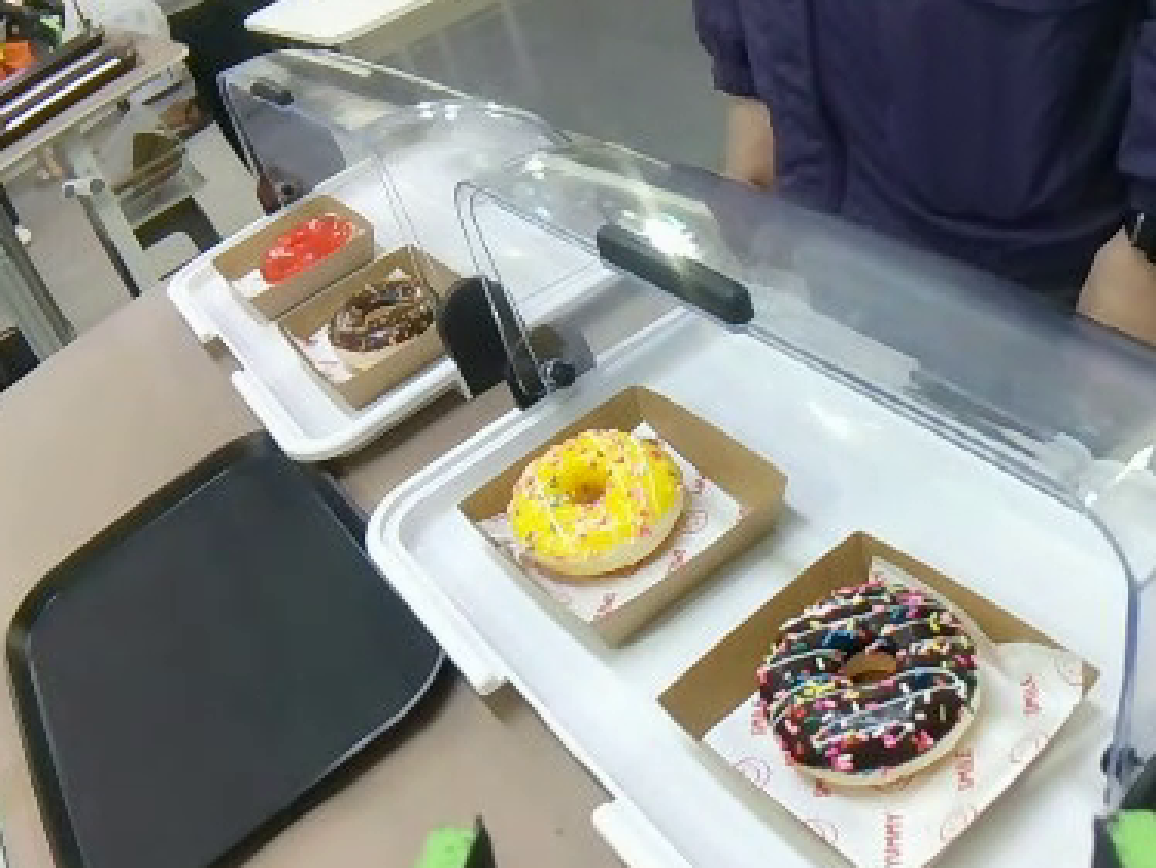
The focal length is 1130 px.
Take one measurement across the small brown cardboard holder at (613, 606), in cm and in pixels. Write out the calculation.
Real size: about 12.8 cm
Edges: (529, 583), (722, 434)
Size in the image = sqrt((722 - 529)^2 + (583 - 434)^2) = 244 px
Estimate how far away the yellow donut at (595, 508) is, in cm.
59.2
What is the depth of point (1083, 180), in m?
0.619
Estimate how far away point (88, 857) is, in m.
0.534
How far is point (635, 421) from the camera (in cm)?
63.9
